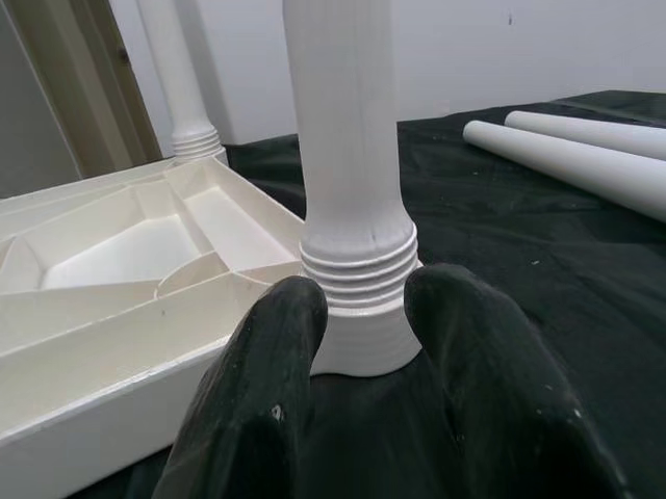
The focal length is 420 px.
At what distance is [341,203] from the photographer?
13.7 centimetres

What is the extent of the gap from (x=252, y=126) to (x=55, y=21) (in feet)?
1.81

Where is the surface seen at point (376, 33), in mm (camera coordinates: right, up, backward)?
(13, 60, -119)

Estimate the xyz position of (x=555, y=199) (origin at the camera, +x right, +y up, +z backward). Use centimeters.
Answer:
(16.1, 3.2, -30.1)

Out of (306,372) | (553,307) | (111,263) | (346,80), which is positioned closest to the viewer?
(306,372)

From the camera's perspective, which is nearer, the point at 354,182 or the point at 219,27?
the point at 354,182

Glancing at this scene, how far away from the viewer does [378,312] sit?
143mm

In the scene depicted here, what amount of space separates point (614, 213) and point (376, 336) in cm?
21.0

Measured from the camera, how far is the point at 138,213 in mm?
361

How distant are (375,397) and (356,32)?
0.395ft

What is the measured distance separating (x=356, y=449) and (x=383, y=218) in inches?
2.98

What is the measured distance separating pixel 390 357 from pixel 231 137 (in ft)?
1.67

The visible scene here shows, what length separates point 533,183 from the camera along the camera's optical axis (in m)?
0.34

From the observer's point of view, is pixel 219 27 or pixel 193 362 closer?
pixel 193 362

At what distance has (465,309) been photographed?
75mm

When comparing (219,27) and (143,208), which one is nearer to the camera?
(143,208)

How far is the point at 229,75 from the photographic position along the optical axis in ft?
1.84

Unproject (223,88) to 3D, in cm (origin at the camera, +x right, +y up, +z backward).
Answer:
(-14.6, 20.9, -56.8)

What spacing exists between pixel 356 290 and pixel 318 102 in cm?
6.1

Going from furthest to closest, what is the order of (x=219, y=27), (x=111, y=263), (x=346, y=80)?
(x=219, y=27) → (x=111, y=263) → (x=346, y=80)

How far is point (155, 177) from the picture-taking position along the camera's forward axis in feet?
1.25

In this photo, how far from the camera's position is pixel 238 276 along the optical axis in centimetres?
16.2

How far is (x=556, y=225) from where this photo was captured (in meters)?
0.26
